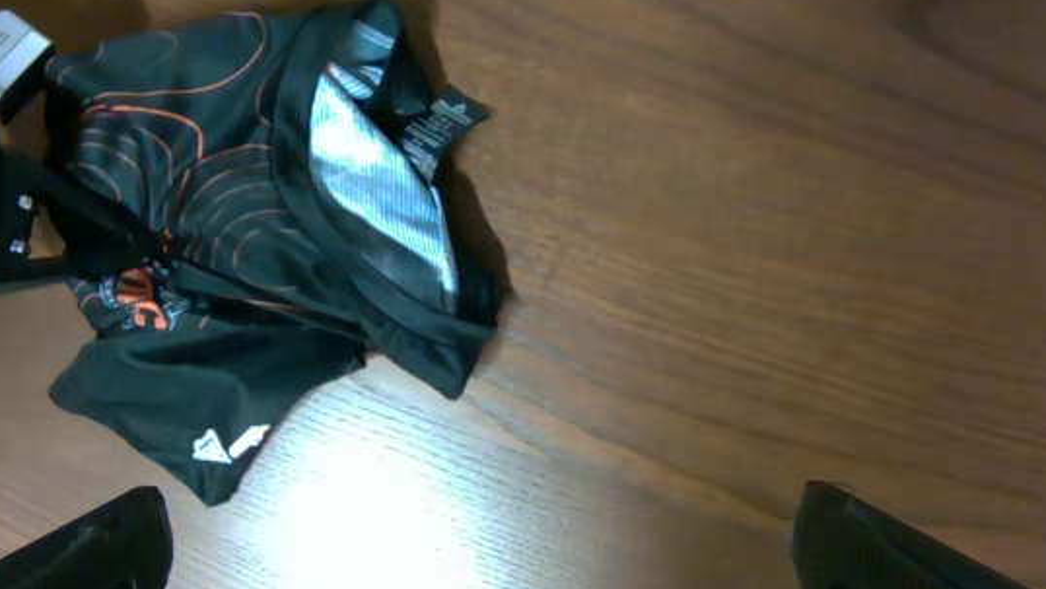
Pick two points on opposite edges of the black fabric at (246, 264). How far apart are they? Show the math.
Physical size ≈ 20.6 cm
Opposite edges: (169, 30), (293, 403)
Size in pixels = √((293 − 169)² + (403 − 30)²) = 393 px
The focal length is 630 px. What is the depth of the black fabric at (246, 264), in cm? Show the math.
Distance from the camera = focal length × physical size / size in pixels = 630 × 20.6 / 393 = 33.0 cm
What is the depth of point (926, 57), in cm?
28.5
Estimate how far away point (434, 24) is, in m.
0.322
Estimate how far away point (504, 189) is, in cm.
32.3
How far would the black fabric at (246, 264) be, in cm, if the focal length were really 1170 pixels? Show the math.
Distance from the camera = focal length × physical size / size in pixels = 1170 × 20.6 / 393 = 61.3 cm
